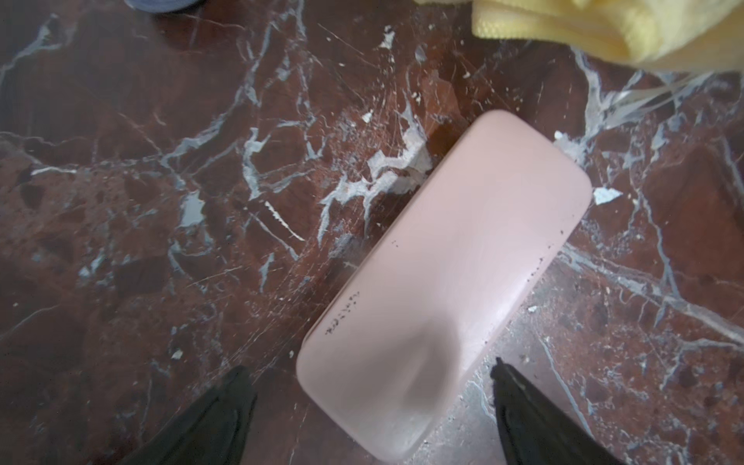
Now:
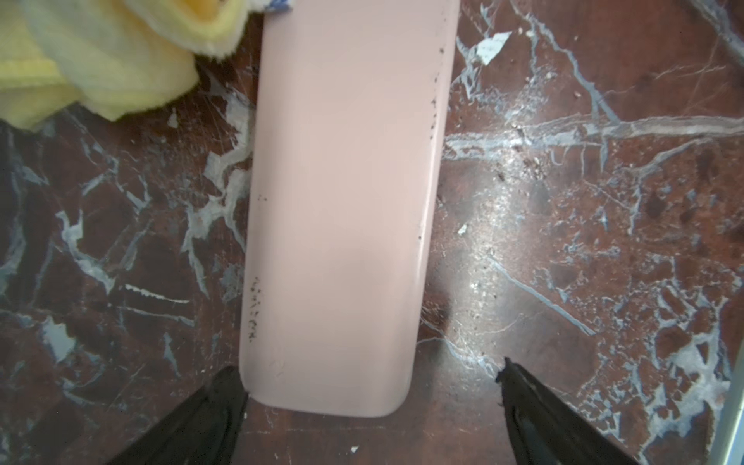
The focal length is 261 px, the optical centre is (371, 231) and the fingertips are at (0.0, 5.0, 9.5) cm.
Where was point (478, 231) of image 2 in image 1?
[544, 317]
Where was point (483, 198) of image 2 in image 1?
[557, 294]
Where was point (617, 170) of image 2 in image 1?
[666, 332]
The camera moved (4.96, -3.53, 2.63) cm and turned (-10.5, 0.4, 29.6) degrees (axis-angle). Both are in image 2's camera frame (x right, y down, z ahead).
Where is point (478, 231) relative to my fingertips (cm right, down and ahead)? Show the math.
Same point in image 1: (544, 317)
Lens distortion: small
With the camera's turn undone = (544, 317) rotated by (10.5, -0.4, -29.6) degrees = (547, 175)
Parallax in x = 547 − 478 = 69 px
Pixels from centre = 547 − 371 = 176 px
Depth = (focal length × move right − pixels from centre × move ahead) ÷ parallax = (261 × 4.96 − 176 × 2.63) ÷ 69 = (1294.56 − 462.88) ÷ 69 = 831.68 ÷ 69 = 12.1 cm
Right of the camera = (x − centre x) × depth ÷ focal length = (478 − 371) × 12.1 ÷ 261 = 5.0 cm
Down from the camera = (y − centre y) × depth ÷ focal length = (231 − 231) × 12.1 ÷ 261 = 0.0 cm
From the fingertips = (right, down, depth) − fingertips = (5.0, 0.0, 12.1) − (0.0, 5.0, 9.5) = (5.0, -5.0, 2.6) cm
Between the fingers? no
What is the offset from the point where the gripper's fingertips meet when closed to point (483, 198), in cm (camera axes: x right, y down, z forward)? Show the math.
Same point in image 1: (557, 294)
Lens distortion: small
With the camera's turn undone = (557, 294) rotated by (10.5, -0.4, -29.6) degrees = (550, 148)
Parallax in x = 550 − 483 = 67 px
Pixels from centre = 550 − 371 = 179 px
Depth = (focal length × move right − pixels from centre × move ahead) ÷ parallax = (261 × 4.96 − 179 × 2.63) ÷ 67 = (1294.56 − 470.77) ÷ 67 = 823.79 ÷ 67 = 12.3 cm
Right of the camera = (x − centre x) × depth ÷ focal length = (483 − 371) × 12.3 ÷ 261 = 5.3 cm
Down from the camera = (y − centre y) × depth ÷ focal length = (198 − 231) × 12.3 ÷ 261 = -1.6 cm
From the fingertips = (right, down, depth) − fingertips = (5.3, -1.6, 12.3) − (0.0, 5.0, 9.5) = (5.3, -6.6, 2.8) cm
Between the fingers? no
